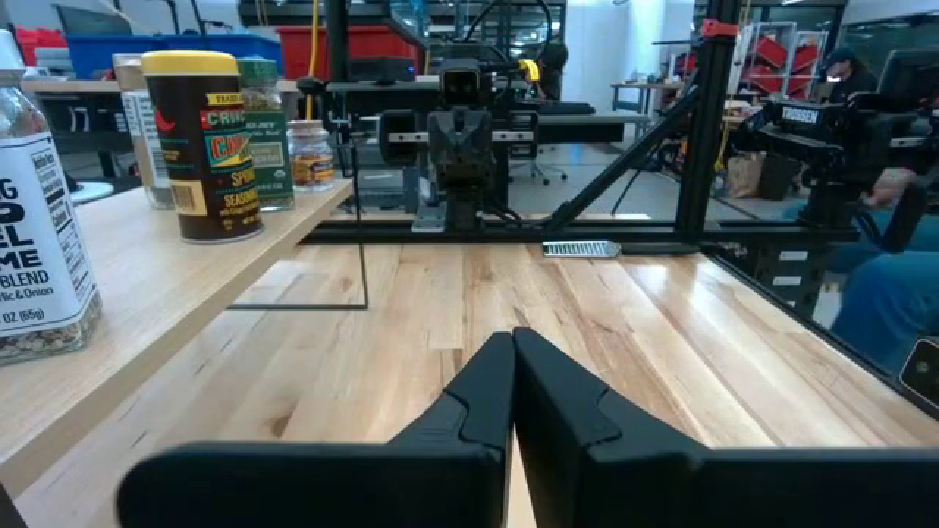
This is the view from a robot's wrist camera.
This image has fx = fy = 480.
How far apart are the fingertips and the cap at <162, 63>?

0.273 m

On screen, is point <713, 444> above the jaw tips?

no

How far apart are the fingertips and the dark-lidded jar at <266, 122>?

0.322 m

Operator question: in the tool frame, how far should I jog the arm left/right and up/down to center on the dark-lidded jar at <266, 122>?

left 0.166 m, up 0.037 m

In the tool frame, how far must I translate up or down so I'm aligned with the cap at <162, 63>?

up 0.073 m

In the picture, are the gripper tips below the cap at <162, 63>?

yes

